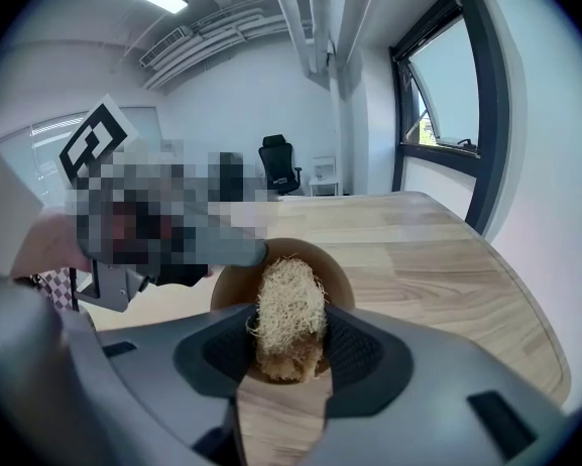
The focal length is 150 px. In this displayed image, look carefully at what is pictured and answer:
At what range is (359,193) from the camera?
1675 mm

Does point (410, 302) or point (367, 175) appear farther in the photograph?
point (367, 175)

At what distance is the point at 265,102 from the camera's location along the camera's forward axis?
1.90 m

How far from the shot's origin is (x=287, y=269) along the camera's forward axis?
0.386 ft

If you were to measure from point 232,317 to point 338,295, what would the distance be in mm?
86

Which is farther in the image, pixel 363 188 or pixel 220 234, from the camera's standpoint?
pixel 363 188

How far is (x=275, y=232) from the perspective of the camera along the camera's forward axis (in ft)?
1.39

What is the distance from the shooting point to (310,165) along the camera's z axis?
2.31 metres

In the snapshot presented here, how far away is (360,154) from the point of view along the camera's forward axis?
4.696ft

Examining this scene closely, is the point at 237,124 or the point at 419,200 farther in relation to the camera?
the point at 237,124

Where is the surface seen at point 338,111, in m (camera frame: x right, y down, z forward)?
(0.579, -1.498, 1.521)

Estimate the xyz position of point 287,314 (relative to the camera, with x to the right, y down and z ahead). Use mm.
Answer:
(-2, 49, 85)

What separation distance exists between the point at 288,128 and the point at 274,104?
45.0 cm

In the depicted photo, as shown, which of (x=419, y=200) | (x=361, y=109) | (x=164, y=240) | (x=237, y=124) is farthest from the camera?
(x=237, y=124)

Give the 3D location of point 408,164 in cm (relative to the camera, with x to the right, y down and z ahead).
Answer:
(102.0, -59.4, 105.9)

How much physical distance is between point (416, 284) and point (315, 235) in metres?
0.24

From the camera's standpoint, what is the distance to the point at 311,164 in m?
2.30

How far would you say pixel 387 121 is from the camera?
97.6cm

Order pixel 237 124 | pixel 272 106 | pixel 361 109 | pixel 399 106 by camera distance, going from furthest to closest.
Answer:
pixel 237 124
pixel 272 106
pixel 361 109
pixel 399 106

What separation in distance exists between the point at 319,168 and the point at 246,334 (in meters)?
2.45

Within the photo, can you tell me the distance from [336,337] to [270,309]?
4.3cm

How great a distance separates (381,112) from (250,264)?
1545 millimetres

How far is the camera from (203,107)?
201.9cm
